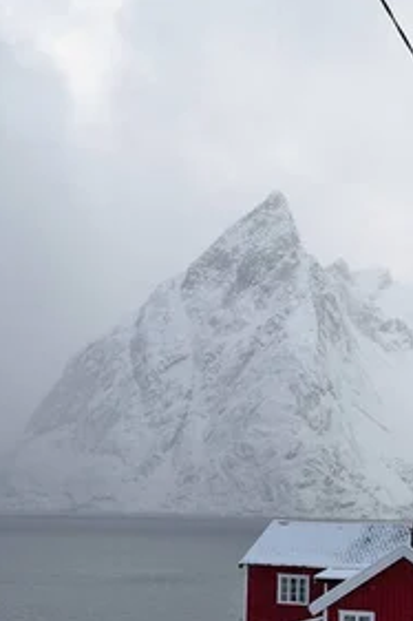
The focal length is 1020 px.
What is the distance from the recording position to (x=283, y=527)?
46175mm

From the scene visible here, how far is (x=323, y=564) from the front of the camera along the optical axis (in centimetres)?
4306

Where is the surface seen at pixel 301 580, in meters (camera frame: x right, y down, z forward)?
(4.10, 11.68, 43.50)

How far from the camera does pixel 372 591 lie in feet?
99.4

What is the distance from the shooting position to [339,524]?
1831 inches

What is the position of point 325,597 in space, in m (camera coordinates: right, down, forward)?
(3.63, 8.79, 30.69)

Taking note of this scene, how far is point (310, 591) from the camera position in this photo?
43.2 metres

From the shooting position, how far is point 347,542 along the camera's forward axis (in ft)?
147

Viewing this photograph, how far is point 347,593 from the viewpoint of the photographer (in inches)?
1204

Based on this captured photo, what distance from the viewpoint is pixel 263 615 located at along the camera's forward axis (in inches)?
1733

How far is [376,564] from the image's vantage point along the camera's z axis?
1187 inches
